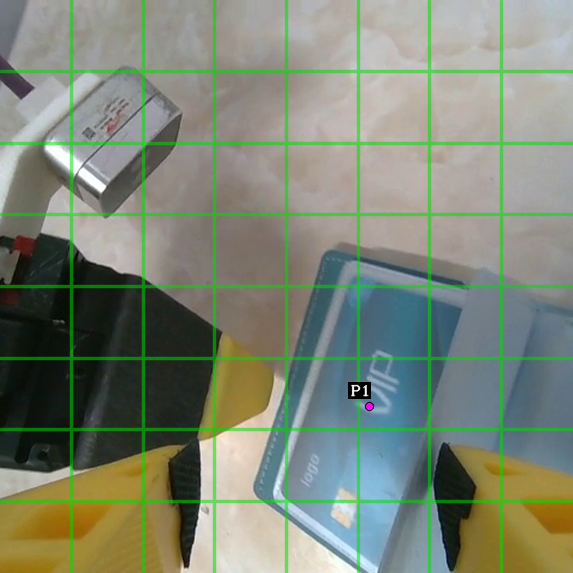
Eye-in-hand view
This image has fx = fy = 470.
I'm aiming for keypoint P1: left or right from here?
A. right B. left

A

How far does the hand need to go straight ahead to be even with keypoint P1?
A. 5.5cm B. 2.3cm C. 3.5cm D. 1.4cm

A

